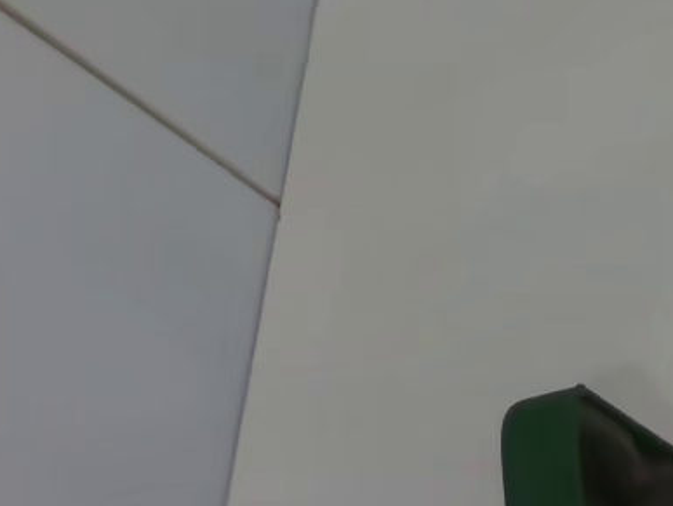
Question: is pixel (164, 193) further away than 900 mm from cam
Write 1 for yes and 0 for no.
Answer: 0

Question: Please report the distance between the lens and pixel (432, 372).
Answer: 351 mm

Question: Quick one: pixel (473, 320) nearer the lens than pixel (284, 19)? Write 1 for yes and 0 for no.
Answer: 1

Question: Which lies at a shorter distance from the camera: pixel (263, 35) or pixel (32, 280)?
Answer: pixel (32, 280)

Question: Camera-to-pixel (513, 30) range?
Answer: 402 mm

Question: How far apart are pixel (263, 35) and pixel (32, 280) in real space, point to point?
Answer: 170 mm

Question: How far is it from pixel (284, 19) over to pixel (164, 193)?
Answer: 120 mm

